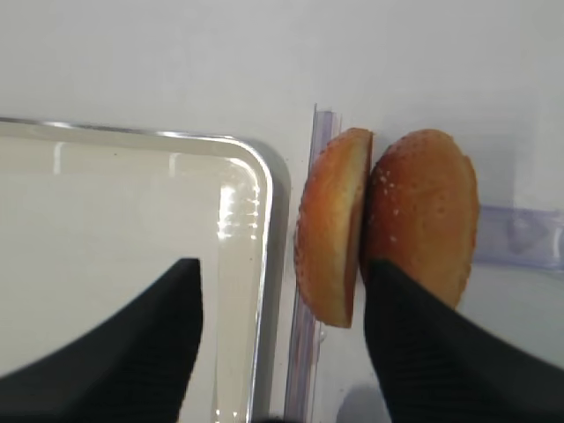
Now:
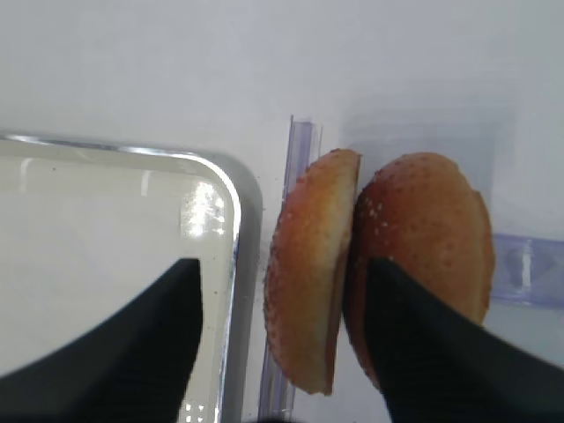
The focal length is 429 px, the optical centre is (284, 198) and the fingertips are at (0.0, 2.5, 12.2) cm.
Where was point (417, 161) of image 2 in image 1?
[419, 135]
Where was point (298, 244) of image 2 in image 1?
[321, 198]
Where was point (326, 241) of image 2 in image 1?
[343, 193]
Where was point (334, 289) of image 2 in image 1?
[351, 230]
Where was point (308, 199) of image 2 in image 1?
[329, 164]
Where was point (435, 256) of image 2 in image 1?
[431, 205]
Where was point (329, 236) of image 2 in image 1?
[345, 190]
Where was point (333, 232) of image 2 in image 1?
[349, 187]
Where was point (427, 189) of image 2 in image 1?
[425, 155]
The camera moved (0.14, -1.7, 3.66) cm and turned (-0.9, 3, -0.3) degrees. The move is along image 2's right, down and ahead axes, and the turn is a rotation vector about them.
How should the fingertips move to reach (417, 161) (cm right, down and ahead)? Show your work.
Match in image 1: (419, 135)
Lens distortion: small
Corrected for the turn = (419, 135) rotated by (0.9, -3, 0.3) degrees = (395, 130)
Disparity in y = 130 − 161 = -31 px
Pixels from centre = 130 − 198 = -68 px
Depth = (focal length × move down − pixels from centre × move ahead) / disparity = (429 × (-1.7) − (-68) × 3.66) / (-31) = (-729.3 − (-248.88)) / (-31) = -480.42 / (-31) = 15.5 cm
Right of the camera = (x − centre x) × depth / focal length = (417 − 284) × 15.5 / 429 = 4.8 cm
Down from the camera = (y − centre y) × depth / focal length = (161 − 198) × 15.5 / 429 = -1.3 cm
From the fingertips = (right, down, depth) − fingertips = (4.8, -1.3, 15.5) − (0.0, 2.5, 12.2) = (4.8, -3.8, 3.3) cm
Between the fingers? no
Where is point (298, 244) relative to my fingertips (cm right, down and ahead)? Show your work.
Match in image 1: (321, 198)
Lens distortion: small
Corrected for the turn = (321, 198) rotated by (0.9, -3, 0.3) degrees = (298, 191)
Disparity in y = 191 − 244 = -53 px
Pixels from centre = 191 − 198 = -7 px
Depth = (focal length × move down − pixels from centre × move ahead) / disparity = (429 × (-1.7) − (-7) × 3.66) / (-53) = (-729.3 − (-25.62)) / (-53) = -703.68 / (-53) = 13.3 cm
Right of the camera = (x − centre x) × depth / focal length = (298 − 284) × 13.3 / 429 = 0.4 cm
Down from the camera = (y − centre y) × depth / focal length = (244 − 198) × 13.3 / 429 = 1.4 cm
From the fingertips = (right, down, depth) − fingertips = (0.4, 1.4, 13.3) − (0.0, 2.5, 12.2) = (0.4, -1.1, 1.1) cm
Between the fingers? maybe
